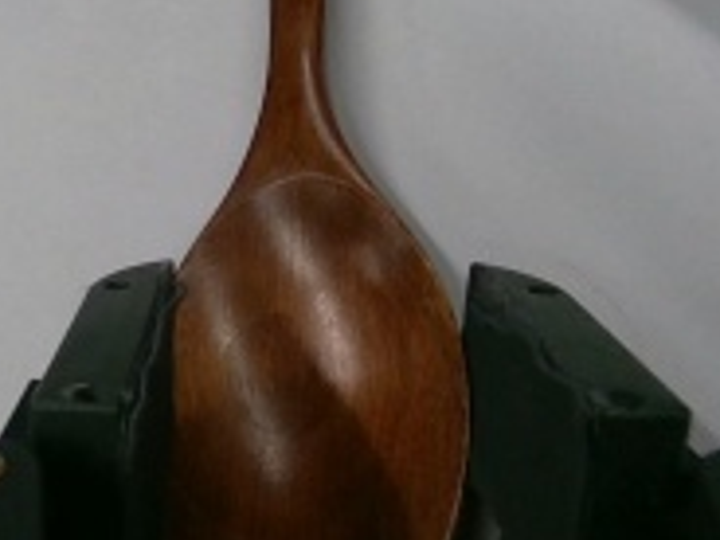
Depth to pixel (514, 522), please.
Looks like 7.7 centimetres.
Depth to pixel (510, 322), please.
Looks like 8.2 centimetres.
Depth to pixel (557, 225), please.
Looks like 12.3 centimetres.
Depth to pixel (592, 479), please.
Looks like 6.6 centimetres.
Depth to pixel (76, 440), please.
Looks like 6.2 centimetres.
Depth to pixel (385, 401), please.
Looks like 8.4 centimetres.
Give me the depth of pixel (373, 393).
Somewhere near 8.4 centimetres.
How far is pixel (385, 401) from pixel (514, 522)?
Just about 1.6 centimetres.
